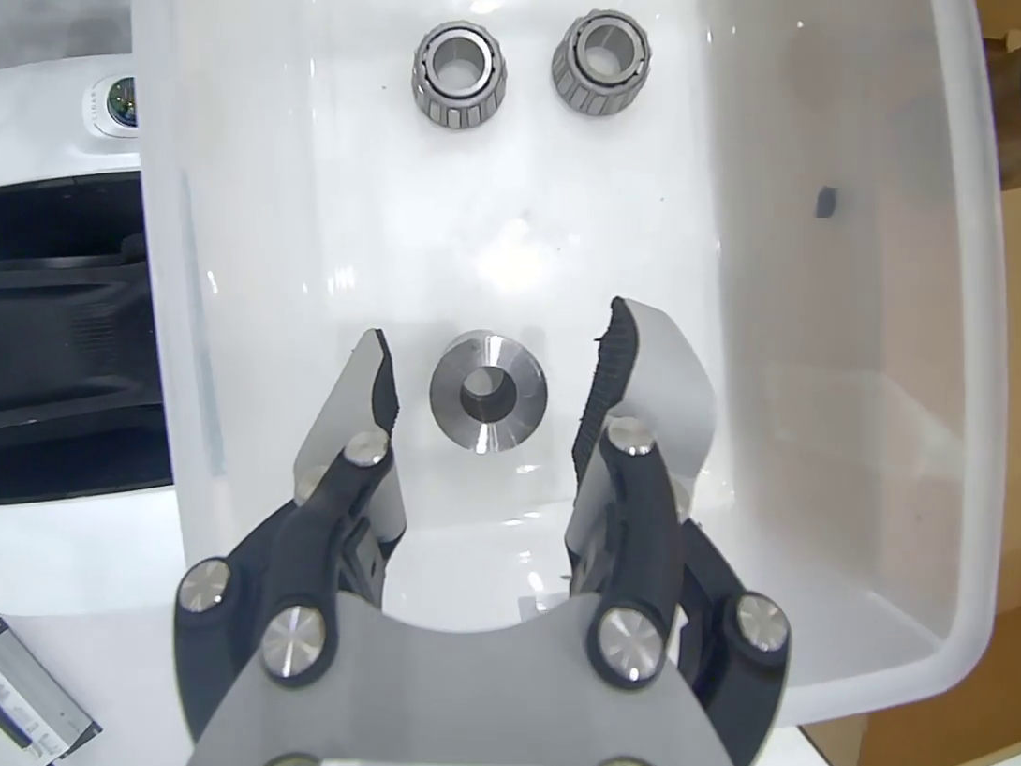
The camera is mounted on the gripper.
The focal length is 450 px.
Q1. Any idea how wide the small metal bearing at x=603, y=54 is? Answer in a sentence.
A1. My estimate is 0.036 m.

